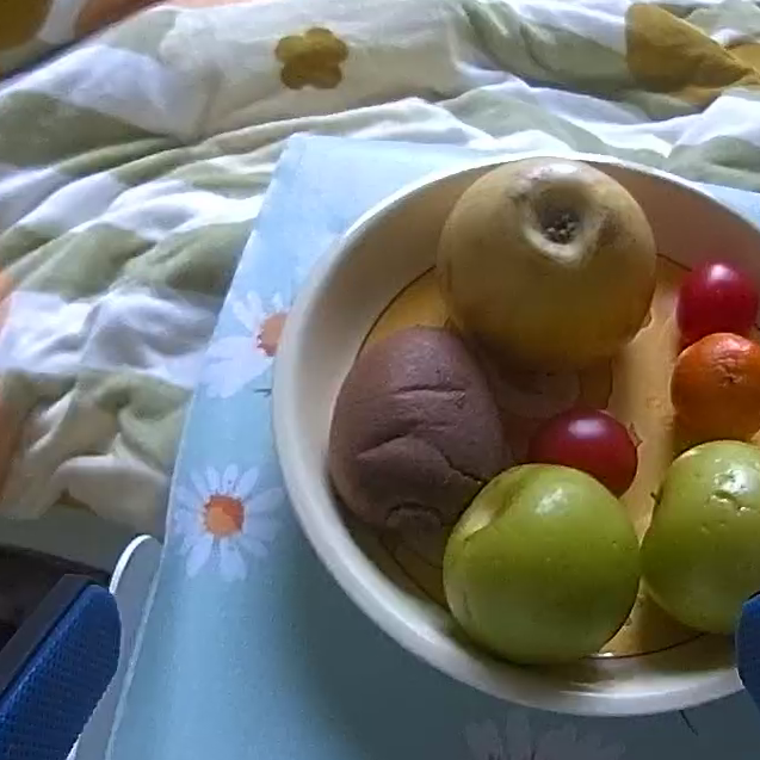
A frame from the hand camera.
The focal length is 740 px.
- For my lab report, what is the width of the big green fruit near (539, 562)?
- 0.049 m
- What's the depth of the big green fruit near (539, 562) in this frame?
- 0.168 m
